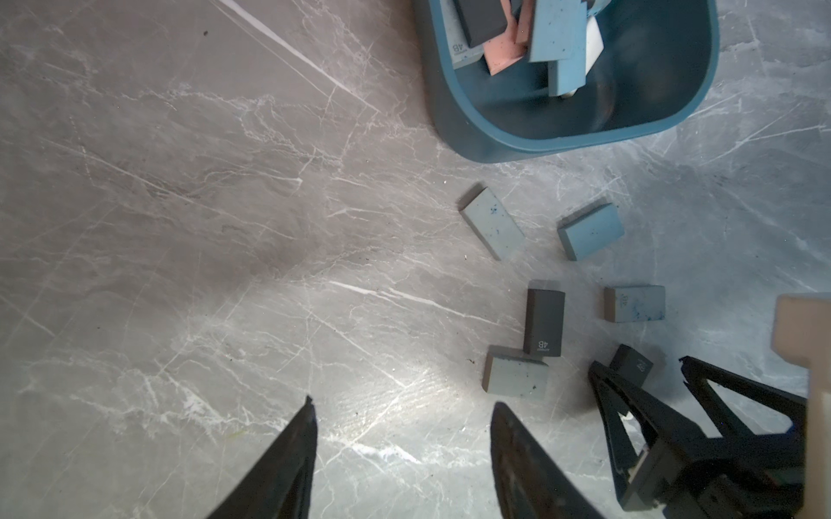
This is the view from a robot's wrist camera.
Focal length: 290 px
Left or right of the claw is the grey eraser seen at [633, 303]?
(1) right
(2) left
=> (1)
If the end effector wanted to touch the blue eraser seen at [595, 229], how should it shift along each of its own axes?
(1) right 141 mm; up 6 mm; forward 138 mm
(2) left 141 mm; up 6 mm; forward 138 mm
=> (1)
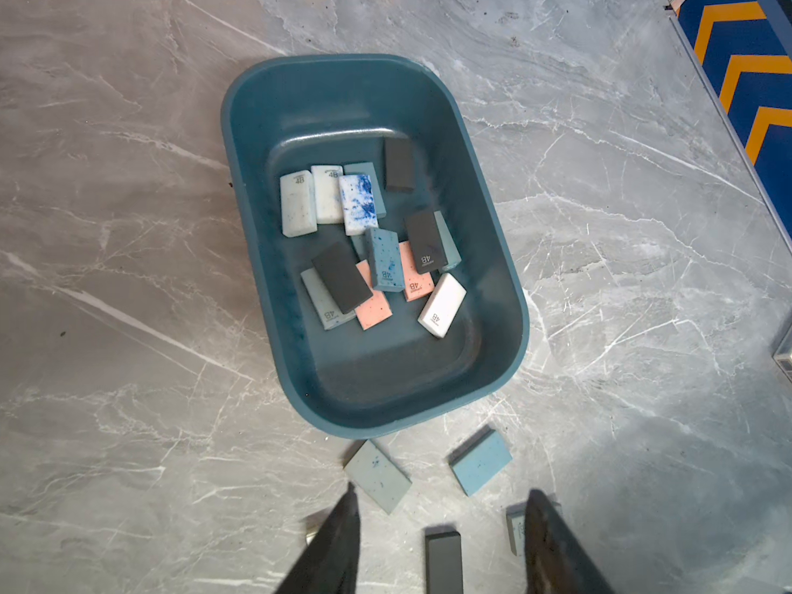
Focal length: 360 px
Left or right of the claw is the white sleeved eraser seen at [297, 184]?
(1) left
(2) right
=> (1)
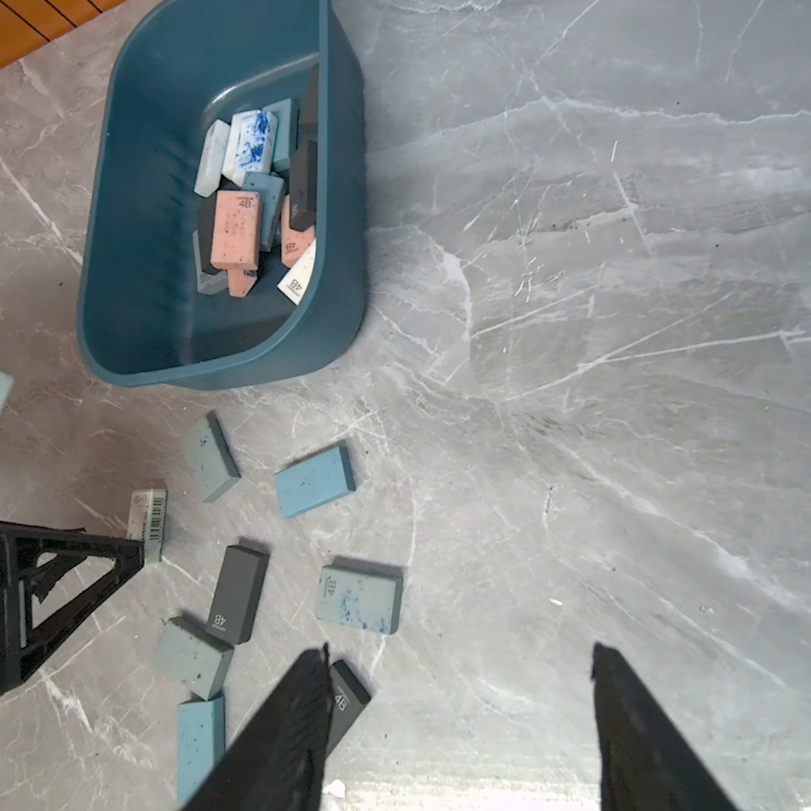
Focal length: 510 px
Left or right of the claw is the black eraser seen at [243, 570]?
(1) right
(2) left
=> (2)
